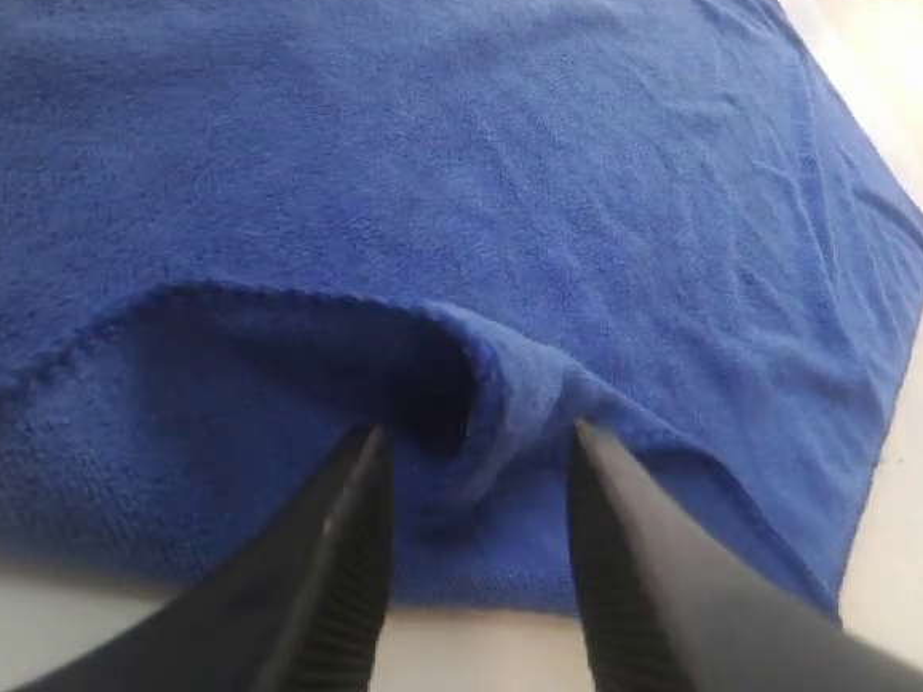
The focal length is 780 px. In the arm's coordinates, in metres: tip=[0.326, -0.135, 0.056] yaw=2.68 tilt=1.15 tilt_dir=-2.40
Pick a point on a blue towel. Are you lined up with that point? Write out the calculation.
Blue towel: at (468, 187)
Going straight down, the gripper lands at: (333, 554)
Gap right in the picture: about 0.030 m
Gap up in the picture: about 0.111 m
Picture right, in the arm's axes = (cos(yaw), sin(yaw)) = (cos(2.68), sin(2.68)) = (-0.895, 0.445)
Picture up, in the arm's axes = (-sin(yaw), cos(yaw)) = (-0.445, -0.895)
Move = gap right * picture right + gap up * picture up = 0.030 * (-0.895, 0.445) + 0.111 * (-0.445, -0.895) = (-0.076, -0.086) m
Target = tip + move = (0.326, -0.135) + (-0.076, -0.086) = (0.250, -0.221) m
Length of the move = sqrt((-0.076)^2 + (-0.086)^2) = 0.115 m
Lined up (within 0.02 m)? 0.115 >= 0.02, so no
